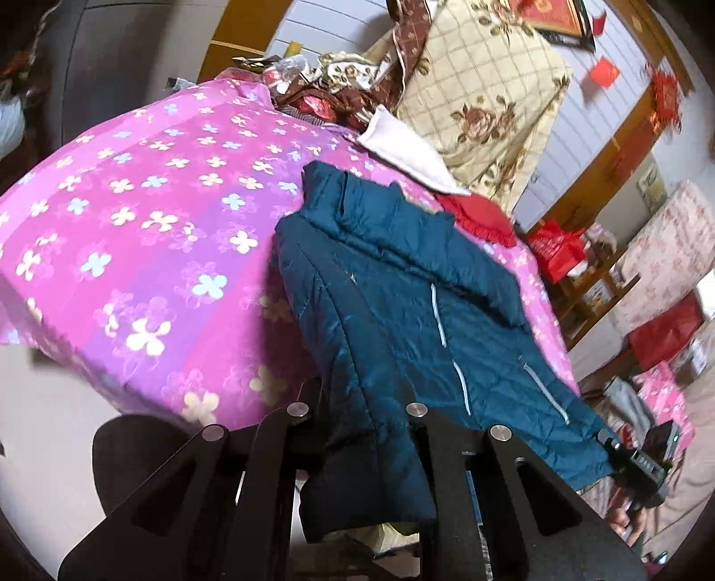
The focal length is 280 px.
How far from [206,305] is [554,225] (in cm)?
171.4

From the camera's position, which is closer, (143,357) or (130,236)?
(143,357)

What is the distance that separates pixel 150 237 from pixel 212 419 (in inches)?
9.32

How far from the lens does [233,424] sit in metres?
0.212

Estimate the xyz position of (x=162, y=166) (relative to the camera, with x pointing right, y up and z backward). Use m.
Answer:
(-0.329, 0.216, -0.352)

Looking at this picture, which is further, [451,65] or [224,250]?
[451,65]

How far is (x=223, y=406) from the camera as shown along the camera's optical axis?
21.7 centimetres

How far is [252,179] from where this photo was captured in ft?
1.453

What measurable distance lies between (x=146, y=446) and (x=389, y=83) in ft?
4.158

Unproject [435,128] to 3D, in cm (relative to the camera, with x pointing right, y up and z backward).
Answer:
(36.1, 73.0, -103.0)

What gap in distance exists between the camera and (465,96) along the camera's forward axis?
0.885 metres

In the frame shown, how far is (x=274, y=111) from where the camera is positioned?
73.2 centimetres

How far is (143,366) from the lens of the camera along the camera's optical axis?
7.64 inches

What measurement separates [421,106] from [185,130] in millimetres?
963

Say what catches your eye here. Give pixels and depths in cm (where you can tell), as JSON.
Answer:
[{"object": "cream floral quilt", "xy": [487, 98], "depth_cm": 86.0}, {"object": "dark teal puffer jacket", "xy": [402, 295]}, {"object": "pink flowered bed cover", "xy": [148, 233], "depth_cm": 27.5}, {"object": "red cloth", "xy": [478, 215], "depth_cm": 85.0}, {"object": "white pillow", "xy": [402, 148], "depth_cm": 83.9}]

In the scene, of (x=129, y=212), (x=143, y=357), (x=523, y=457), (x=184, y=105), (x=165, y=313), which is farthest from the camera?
(x=184, y=105)

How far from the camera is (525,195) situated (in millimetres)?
1254

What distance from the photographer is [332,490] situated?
0.196 feet
